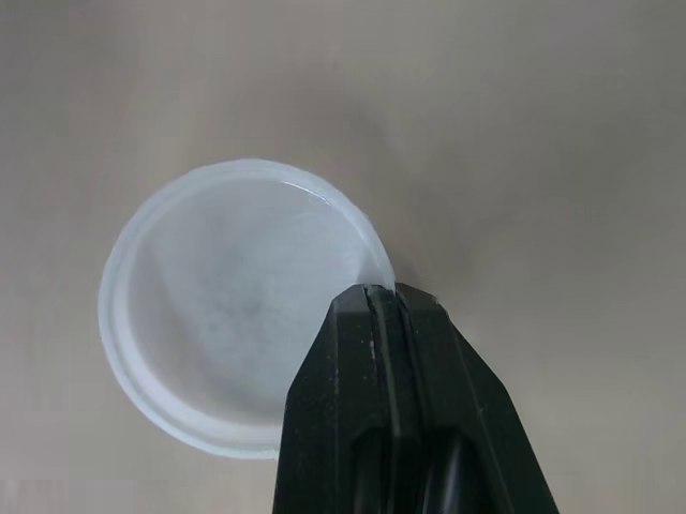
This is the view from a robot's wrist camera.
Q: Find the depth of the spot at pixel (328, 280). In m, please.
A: About 0.104 meters.
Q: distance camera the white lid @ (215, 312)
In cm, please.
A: About 10.5 centimeters.
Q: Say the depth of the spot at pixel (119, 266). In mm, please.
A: About 93 millimeters.
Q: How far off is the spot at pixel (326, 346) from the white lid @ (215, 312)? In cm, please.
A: About 4.6 centimeters.
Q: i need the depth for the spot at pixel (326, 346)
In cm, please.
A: About 6.9 centimeters.
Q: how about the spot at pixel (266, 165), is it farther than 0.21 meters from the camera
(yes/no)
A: No.
